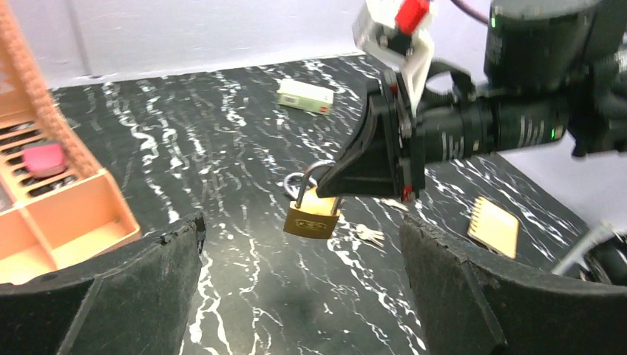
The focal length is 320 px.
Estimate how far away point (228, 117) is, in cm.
62.5
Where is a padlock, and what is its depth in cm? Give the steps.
Position in the image: (312, 218)
Opposite edges: (298, 194), (338, 206)
Apparent size = √((338 − 298)² + (206 − 194)²) = 42 px
Actual size ≈ 4.6 cm
Distance from the camera = focal length × actual size / apparent size = 320 × 4.6 / 42 = 35.0 cm
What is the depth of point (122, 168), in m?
0.486
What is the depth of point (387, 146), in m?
0.256
